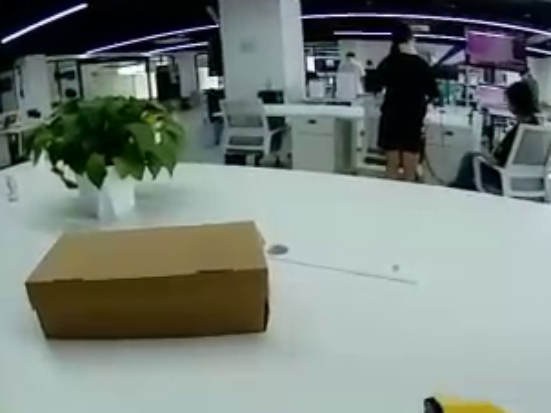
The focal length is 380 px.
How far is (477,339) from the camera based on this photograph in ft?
1.408

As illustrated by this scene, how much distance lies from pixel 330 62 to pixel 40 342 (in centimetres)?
664.3

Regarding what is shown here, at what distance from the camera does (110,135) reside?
2.557 feet

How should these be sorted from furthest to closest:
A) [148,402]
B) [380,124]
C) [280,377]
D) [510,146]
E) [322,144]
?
[322,144] > [380,124] > [510,146] > [280,377] > [148,402]

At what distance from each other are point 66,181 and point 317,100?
500.0 cm

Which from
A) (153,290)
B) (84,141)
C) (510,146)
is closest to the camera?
(153,290)

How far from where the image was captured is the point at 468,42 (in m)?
2.778

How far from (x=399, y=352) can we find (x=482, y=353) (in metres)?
0.115

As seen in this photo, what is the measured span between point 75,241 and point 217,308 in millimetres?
242

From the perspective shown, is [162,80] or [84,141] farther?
[162,80]

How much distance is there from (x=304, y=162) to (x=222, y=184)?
2.401 metres

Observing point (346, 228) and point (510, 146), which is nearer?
point (346, 228)

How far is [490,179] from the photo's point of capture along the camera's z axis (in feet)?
7.847

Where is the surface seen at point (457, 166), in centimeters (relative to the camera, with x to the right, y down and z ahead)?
(150.8, -34.6, 289.8)

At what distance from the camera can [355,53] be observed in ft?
20.538

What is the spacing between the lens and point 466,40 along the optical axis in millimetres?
2775

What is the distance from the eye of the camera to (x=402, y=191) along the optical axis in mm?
1039

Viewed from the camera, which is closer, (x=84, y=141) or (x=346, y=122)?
(x=84, y=141)

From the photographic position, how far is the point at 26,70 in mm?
5151

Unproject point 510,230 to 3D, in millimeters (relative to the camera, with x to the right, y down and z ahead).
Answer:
(556, 42, 778)

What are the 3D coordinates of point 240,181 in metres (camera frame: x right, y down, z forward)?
(-0.103, -0.077, 1.153)

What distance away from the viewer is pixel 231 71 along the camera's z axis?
18.869 ft

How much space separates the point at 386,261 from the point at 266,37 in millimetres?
5508
